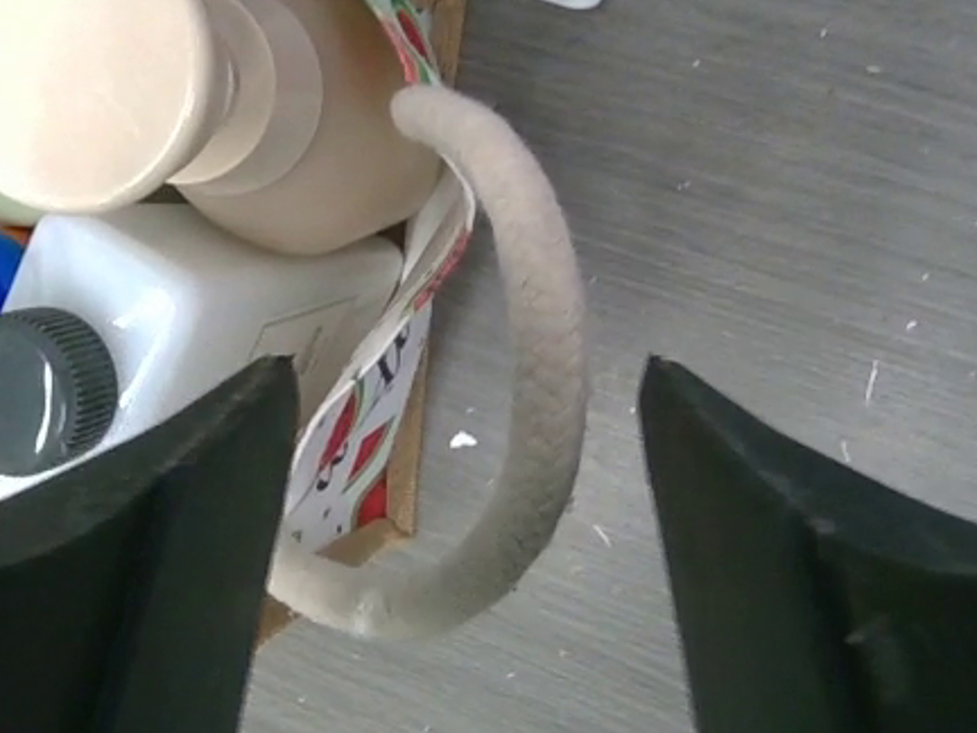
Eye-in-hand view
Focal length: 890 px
Operator: Give the along-axis distance from the fingertip plane to the tan pump-top bottle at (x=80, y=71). Use a full sentence.
Robot: Counting only the direction the gripper points, the tan pump-top bottle is ahead of the jaw tips by 1.2 inches.
Operator: How far off is the cream looped handle from whoever took this picture? Use a full sentence.
Robot: The cream looped handle lies at roughly 5.4 inches from the camera.
Operator: From the jaws, how far left or right is the tan pump-top bottle? Use a full sentence.
Robot: Laterally, the tan pump-top bottle lies away from the gripper tips by 2.3 inches to the left.
Operator: Relative to my gripper, is the cream looped handle on the left or the right? Use a full sentence.
Robot: The side of the gripper that the cream looped handle is on is the left.
